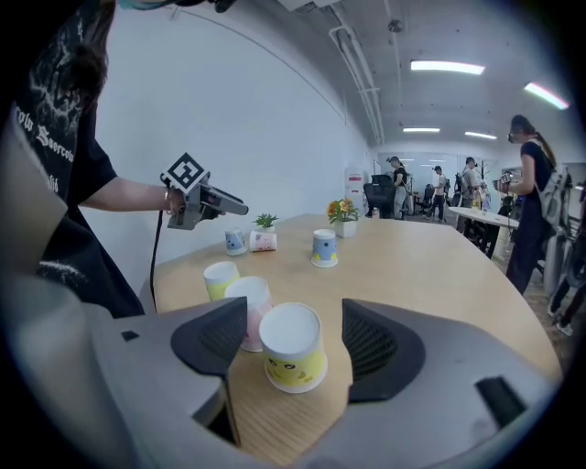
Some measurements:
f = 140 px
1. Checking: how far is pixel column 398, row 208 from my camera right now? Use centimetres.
177.8 centimetres.
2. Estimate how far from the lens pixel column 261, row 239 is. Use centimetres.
The camera is 43.5 centimetres from pixel column 261, row 239.
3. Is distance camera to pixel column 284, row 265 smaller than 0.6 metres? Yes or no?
Yes.
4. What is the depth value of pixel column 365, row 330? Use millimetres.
Estimated at 63 millimetres.
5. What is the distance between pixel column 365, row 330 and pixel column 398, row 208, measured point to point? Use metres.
About 2.346 metres, straight-line.
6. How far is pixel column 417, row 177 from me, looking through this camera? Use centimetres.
That's 349.7 centimetres.
